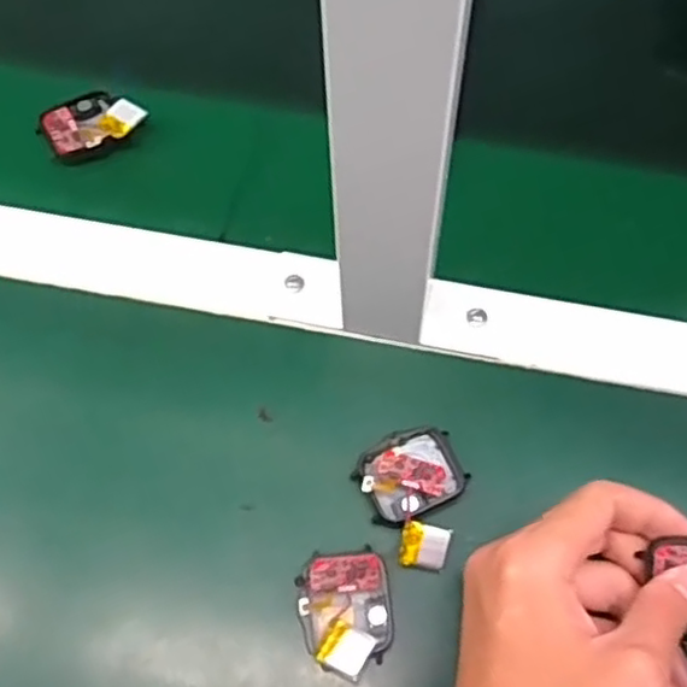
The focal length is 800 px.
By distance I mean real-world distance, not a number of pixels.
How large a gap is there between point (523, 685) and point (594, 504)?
7.6 cm

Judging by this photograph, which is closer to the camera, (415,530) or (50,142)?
(415,530)

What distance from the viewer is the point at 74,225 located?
44.1cm

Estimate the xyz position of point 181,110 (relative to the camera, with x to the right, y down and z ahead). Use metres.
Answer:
(-0.092, -0.133, 0.473)

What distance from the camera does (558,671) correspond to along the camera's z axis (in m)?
0.265

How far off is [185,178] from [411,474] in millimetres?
211

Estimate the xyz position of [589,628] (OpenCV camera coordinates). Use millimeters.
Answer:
(89, 103, 281)

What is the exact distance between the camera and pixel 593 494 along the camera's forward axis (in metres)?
0.307

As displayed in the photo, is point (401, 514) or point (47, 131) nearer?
point (401, 514)

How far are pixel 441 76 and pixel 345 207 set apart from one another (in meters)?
0.081

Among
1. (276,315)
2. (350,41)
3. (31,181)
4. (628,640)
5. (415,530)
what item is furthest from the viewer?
(31,181)

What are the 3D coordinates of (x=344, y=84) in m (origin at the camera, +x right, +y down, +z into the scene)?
(0.000, -0.081, 0.258)

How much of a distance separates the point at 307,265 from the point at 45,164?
6.47 inches

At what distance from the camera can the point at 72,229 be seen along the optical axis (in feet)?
1.441

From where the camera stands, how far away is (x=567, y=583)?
0.282 m

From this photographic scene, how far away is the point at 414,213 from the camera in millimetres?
308

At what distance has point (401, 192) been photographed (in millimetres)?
300

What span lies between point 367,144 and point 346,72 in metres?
0.030

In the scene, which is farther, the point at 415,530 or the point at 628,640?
the point at 415,530

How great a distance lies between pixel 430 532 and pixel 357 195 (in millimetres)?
149

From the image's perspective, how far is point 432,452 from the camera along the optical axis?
1.215 feet

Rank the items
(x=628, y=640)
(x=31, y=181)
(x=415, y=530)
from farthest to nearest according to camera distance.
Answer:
(x=31, y=181), (x=415, y=530), (x=628, y=640)

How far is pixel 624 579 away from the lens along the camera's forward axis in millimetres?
322
